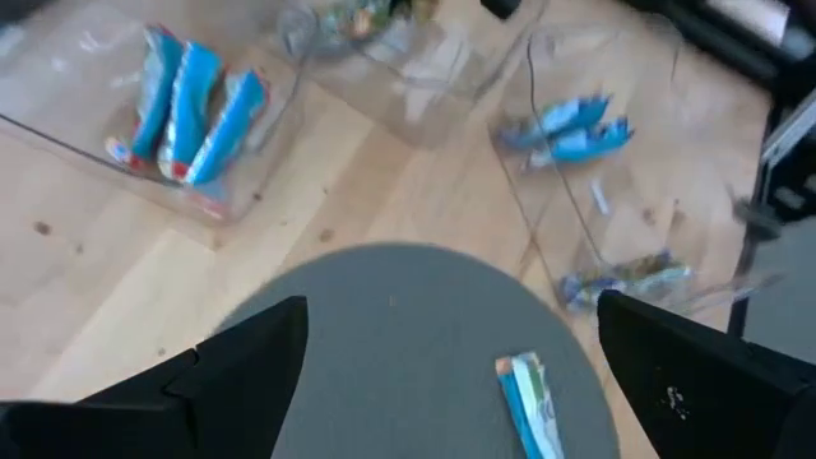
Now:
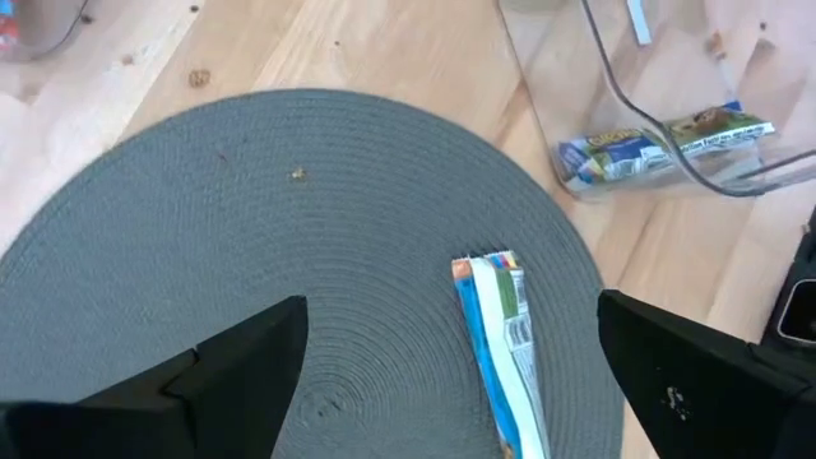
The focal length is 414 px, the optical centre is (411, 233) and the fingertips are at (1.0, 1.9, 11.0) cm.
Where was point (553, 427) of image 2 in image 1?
out of view
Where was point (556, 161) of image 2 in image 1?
[559, 291]
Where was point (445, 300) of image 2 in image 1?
[493, 392]
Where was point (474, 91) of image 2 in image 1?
[503, 244]
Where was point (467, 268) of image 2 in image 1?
[508, 364]
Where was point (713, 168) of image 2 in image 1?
[659, 296]
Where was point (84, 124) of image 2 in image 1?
[251, 267]
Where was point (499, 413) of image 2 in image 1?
out of view
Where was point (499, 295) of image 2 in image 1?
[531, 384]
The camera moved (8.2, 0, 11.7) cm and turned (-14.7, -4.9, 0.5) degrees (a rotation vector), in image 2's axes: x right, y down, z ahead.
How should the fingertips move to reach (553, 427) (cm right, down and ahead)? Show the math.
Same point in image 1: out of view, so can't triangulate
Depth by eye ≈ 26.1 cm
Right of the camera ≈ 9.1 cm
Down from the camera ≈ 12.4 cm
From the fingertips = (right, down, depth) - fingertips = (9.1, 12.4, 26.1) - (1.0, 1.9, 11.0) = (8.1, 10.5, 15.1) cm
Between the fingers? no
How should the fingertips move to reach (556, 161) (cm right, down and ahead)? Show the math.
Same point in image 1: (559, 291)
Lens distortion: small
Corrected for the turn = (559, 291) rotated by (14.7, 4.9, -0.5) degrees = (600, 183)
Parallax in x = 600 - 556 = 44 px
Pixels from centre = 600 - 411 = 189 px
Depth = (focal length · move right - pixels from centre · move ahead) / parallax = (414 · 8.2 - 189 · 11.7) / 44 = (3394.8 - 2211.3) / 44 = 1183.5 / 44 = 26.9 cm
Right of the camera = (x - centre x) · depth / focal length = (556 - 411) · 26.9 / 414 = 9.4 cm
Down from the camera = (y - centre y) · depth / focal length = (161 - 233) · 26.9 / 414 = -4.7 cm
From the fingertips = (right, down, depth) - fingertips = (9.4, -4.7, 26.9) - (1.0, 1.9, 11.0) = (8.4, -6.6, 15.9) cm
Between the fingers? no
